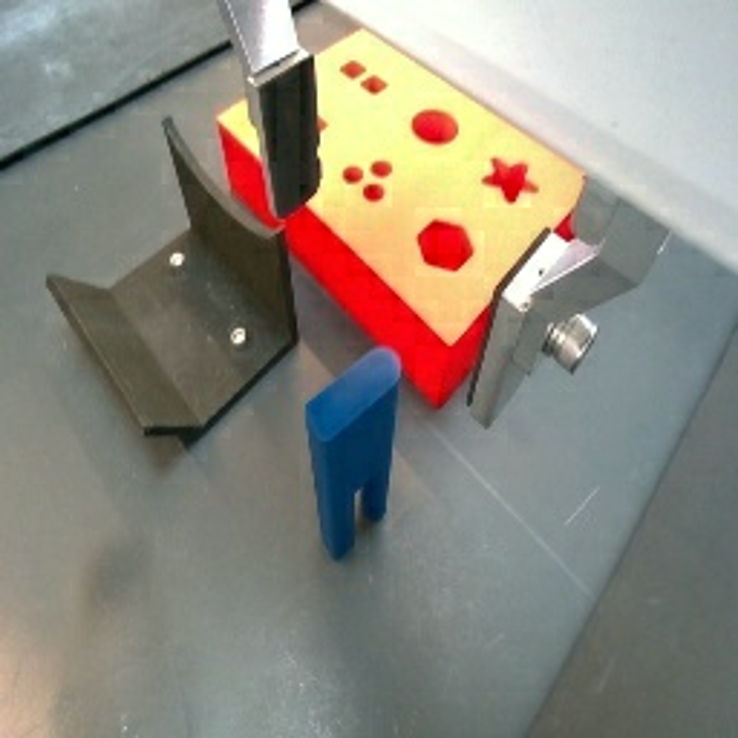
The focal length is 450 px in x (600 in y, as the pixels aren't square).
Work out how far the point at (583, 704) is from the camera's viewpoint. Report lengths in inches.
7.7 in
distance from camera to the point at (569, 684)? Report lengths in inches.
8.1 in
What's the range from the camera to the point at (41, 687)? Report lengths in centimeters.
21.4 cm
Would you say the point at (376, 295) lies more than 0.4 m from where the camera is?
No
